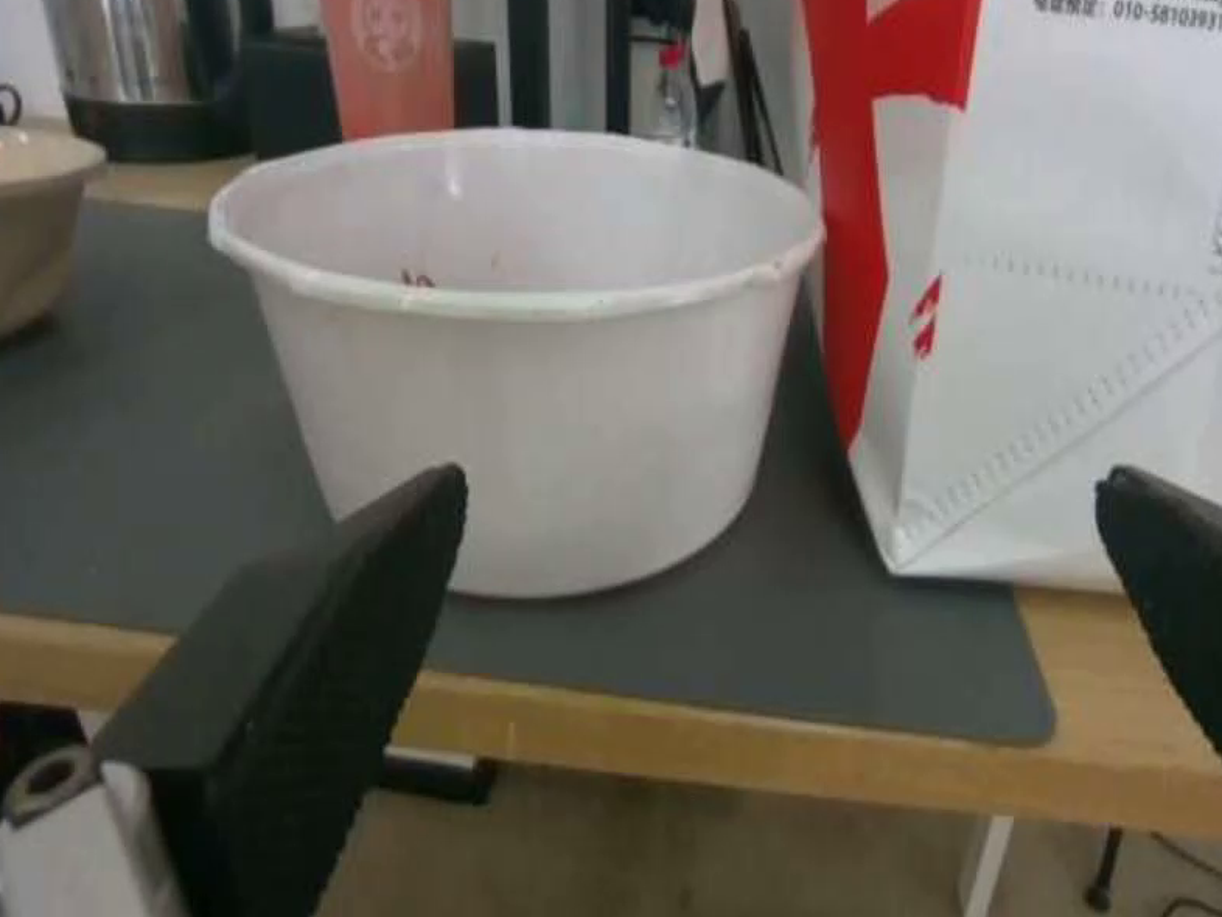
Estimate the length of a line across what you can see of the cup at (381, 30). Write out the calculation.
Real span ≈ 6.8 cm
Endpoints: (328, 33), (450, 28)
Span in the image = sqrt((450 - 328)^2 + (33 - 28)^2) = 122 px
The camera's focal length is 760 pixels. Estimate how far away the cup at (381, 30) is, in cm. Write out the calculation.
Distance from the camera = focal length * real span / span in the image = 760 * 6.8 / 122 = 42.4 cm
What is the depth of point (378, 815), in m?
1.221
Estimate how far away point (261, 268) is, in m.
0.224
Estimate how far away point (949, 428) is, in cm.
27.3
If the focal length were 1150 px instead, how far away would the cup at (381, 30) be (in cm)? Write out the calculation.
Distance from the camera = focal length * real span / span in the image = 1150 * 6.8 / 122 = 64.1 cm
